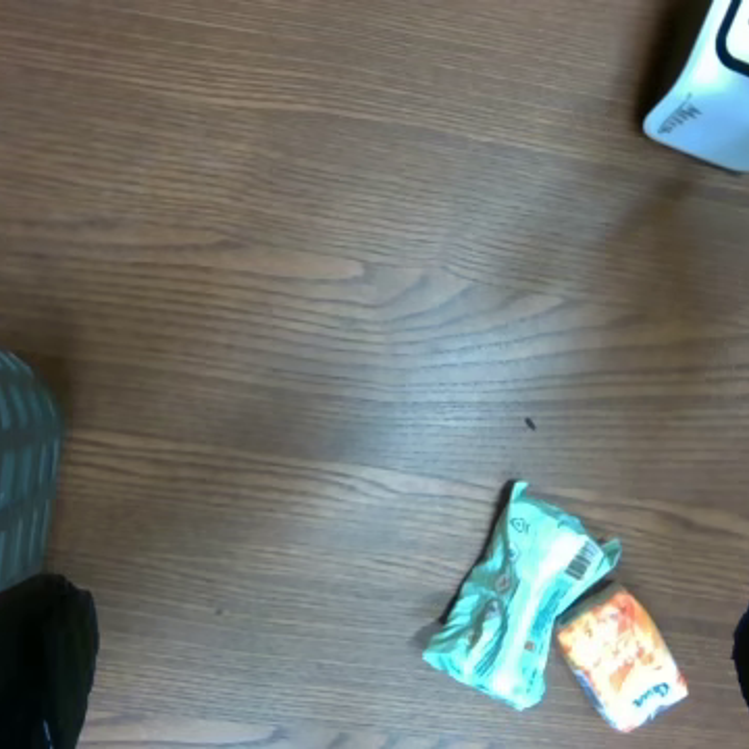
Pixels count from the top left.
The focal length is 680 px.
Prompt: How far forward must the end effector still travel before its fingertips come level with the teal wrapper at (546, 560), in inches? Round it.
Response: 9

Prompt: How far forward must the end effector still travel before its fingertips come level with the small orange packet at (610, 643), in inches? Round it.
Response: 9

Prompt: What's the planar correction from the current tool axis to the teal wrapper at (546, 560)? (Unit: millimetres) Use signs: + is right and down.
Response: [79, 199]

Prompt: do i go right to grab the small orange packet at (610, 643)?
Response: yes

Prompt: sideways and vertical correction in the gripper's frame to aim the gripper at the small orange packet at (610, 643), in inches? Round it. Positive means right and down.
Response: [5, 10]

